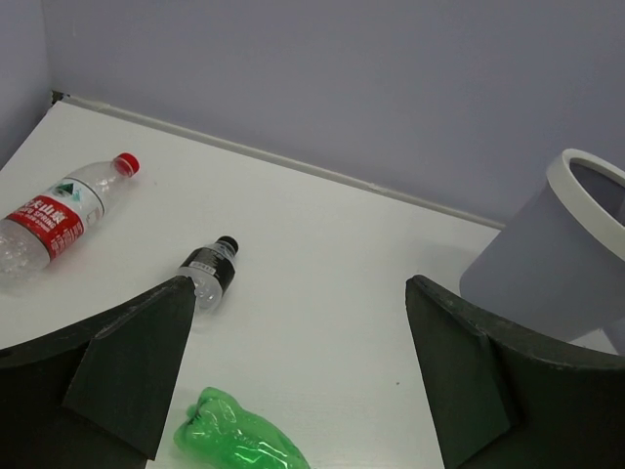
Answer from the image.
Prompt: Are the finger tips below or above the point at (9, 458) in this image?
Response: Above.

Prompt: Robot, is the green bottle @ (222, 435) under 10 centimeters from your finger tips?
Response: No.

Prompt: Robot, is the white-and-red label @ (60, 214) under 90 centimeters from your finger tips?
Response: Yes.

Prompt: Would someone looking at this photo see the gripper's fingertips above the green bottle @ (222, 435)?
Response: Yes.

